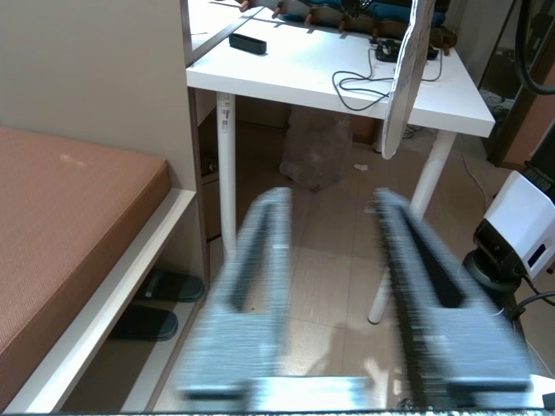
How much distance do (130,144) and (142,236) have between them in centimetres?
23.0

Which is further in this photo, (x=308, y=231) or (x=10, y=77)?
(x=308, y=231)

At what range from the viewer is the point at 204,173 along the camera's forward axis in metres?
1.24

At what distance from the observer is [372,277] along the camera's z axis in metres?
1.30

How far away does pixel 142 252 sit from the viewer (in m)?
0.76

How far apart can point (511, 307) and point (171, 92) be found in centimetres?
72.1

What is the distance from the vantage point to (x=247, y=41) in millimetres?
820

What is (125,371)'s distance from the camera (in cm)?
93.2

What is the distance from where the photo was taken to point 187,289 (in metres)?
1.10

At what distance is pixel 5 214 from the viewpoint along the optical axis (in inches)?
26.90

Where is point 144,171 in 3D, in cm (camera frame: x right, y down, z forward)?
(-28.4, -7.9, 82.4)

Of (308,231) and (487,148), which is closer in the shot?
(308,231)

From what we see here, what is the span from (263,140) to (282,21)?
0.91 meters

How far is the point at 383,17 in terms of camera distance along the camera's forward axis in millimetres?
992

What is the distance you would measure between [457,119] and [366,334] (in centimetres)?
72.0

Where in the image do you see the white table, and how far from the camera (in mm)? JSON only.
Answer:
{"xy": [298, 63], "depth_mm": 804}

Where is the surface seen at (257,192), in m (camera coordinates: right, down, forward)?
(-0.084, -0.069, 1.624)

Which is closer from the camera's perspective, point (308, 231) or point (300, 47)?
point (300, 47)
